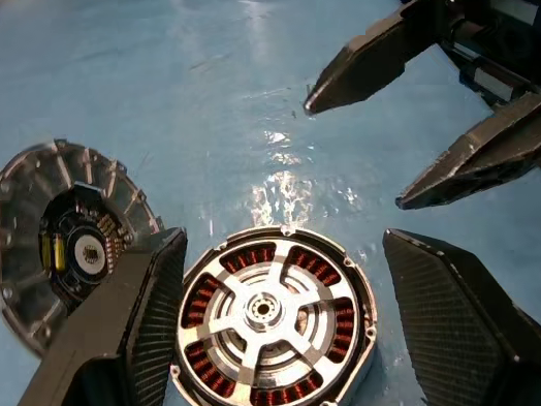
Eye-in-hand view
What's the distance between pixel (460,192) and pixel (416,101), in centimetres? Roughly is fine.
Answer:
20 centimetres
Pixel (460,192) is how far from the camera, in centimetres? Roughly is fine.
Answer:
12 centimetres
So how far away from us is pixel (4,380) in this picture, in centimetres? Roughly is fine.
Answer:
21 centimetres
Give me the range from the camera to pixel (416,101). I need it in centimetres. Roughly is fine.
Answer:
30 centimetres
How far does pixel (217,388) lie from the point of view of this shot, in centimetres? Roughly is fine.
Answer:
16 centimetres
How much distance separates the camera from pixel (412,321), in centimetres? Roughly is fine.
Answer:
9 centimetres
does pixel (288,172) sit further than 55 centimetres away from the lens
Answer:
no
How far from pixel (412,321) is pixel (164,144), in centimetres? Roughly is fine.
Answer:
28 centimetres
